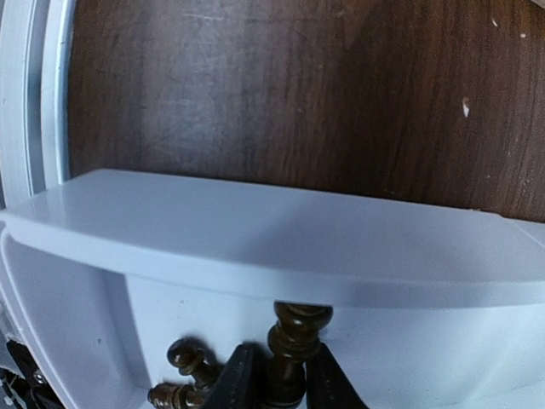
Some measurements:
Who's farther from the camera here, point [152, 123] or point [146, 260]? Use a full sentence.
Of point [152, 123] and point [146, 260], the one farther from the camera is point [152, 123].

Calculate the distance from point [152, 123] to point [312, 158]. Use a full sentence.
The distance from point [152, 123] to point [312, 158] is 0.044 m.

From the viewpoint of this shot, is point [315, 54] under 0.14 m away?
Yes

Does point [362, 311] fall at a range of less than 0.2 m from the camera?
Yes

How far away from the viewer does point [104, 167] sit? Use a full sentence.
The z-distance from the camera to point [104, 167] is 0.076 m.

How far does the camera sit from point [287, 75]? Use a full sentence.
The distance from the camera to point [287, 75] is 0.067 m.

Give me the range from the camera to point [312, 158]. Use a full sentence.
By my estimate, point [312, 158] is 0.073 m from the camera.

